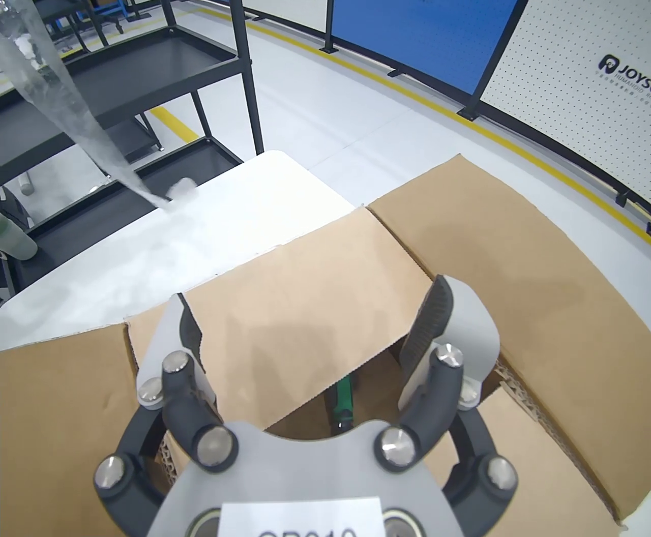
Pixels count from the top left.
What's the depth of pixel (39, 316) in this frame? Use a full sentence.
The depth of pixel (39, 316) is 35.8 centimetres.
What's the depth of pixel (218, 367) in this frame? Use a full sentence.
The depth of pixel (218, 367) is 17.5 centimetres.
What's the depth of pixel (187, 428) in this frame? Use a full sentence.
The depth of pixel (187, 428) is 6.5 centimetres.
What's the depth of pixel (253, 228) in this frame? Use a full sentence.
The depth of pixel (253, 228) is 42.1 centimetres.
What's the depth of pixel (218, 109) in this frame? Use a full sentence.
The depth of pixel (218, 109) is 170.4 centimetres.
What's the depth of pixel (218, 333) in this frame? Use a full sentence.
The depth of pixel (218, 333) is 18.6 centimetres.
